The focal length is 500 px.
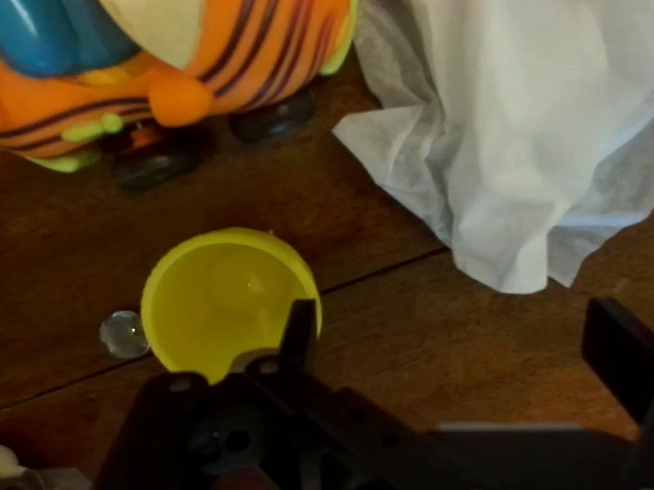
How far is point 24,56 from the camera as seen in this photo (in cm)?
12.5

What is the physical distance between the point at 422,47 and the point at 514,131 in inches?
1.78

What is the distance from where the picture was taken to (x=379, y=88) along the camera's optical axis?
174mm

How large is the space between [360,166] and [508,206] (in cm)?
6.3

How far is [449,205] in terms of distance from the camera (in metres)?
0.176

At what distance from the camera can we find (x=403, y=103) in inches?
6.80

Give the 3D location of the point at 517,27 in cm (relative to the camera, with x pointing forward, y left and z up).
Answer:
(14.3, -5.5, 6.3)

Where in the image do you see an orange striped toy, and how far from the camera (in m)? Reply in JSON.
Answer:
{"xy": [219, 68], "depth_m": 0.126}

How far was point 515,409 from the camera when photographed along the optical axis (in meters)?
0.222

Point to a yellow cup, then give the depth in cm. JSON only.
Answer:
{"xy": [219, 300], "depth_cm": 20.7}

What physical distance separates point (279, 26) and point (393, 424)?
0.097 m

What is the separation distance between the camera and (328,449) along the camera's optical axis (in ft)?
0.288

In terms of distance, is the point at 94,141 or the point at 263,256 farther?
the point at 263,256

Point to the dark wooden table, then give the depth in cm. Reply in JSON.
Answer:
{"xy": [438, 367], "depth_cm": 21.6}

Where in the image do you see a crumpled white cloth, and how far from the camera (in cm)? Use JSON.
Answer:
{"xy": [519, 137], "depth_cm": 14.2}

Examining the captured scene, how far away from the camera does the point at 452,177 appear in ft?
0.524

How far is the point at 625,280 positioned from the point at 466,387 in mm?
81

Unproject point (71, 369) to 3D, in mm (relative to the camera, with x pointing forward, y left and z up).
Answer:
(220, 109, -53)

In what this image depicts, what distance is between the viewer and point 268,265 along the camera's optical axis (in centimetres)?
20.2

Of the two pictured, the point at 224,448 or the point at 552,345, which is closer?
the point at 224,448

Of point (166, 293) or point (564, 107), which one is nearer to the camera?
point (564, 107)
